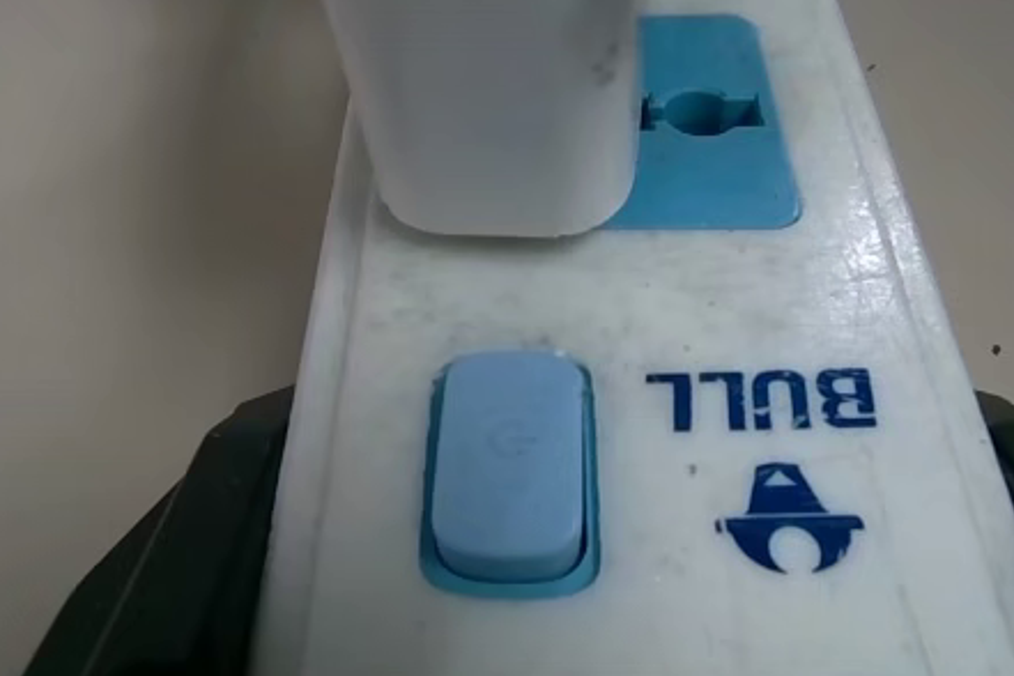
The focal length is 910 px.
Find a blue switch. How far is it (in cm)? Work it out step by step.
Position in the image: (511, 472)
Edge pixels: (510, 350), (510, 596)
Size in the image = 596 - 350 = 246 px
Actual size ≈ 1.9 cm
Distance = focal length * actual size / size in the image = 910 * 1.9 / 246 = 7.0 cm
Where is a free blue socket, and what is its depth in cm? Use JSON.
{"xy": [709, 127], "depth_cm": 9.8}
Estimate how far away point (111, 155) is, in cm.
13.5
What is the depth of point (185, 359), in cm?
11.4
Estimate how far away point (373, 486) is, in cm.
7.0
